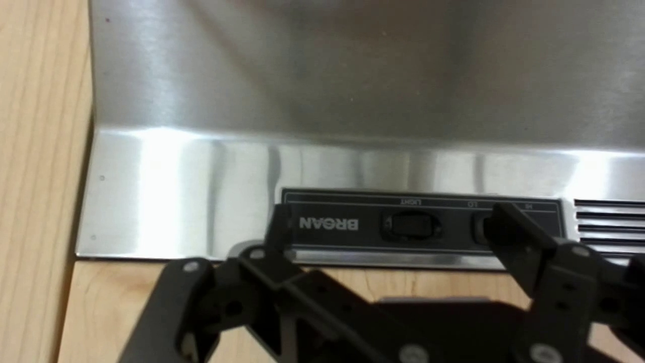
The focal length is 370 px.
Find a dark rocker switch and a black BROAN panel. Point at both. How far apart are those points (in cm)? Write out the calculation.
Dark rocker switch: pixel (412, 225), depth ≈ 18.4 cm
Black BROAN panel: pixel (330, 242), depth ≈ 18.2 cm
Offset in the image plane ≈ 4.2 cm
Depth offset = 18.4 - 18.2 = 0.2 cm
Total distance = √(offset in the image plane² + depth offset²) = √(4.2² + 0.2²) = 4.2 cm
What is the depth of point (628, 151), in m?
0.198
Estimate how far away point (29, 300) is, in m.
0.173
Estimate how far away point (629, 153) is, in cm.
19.8
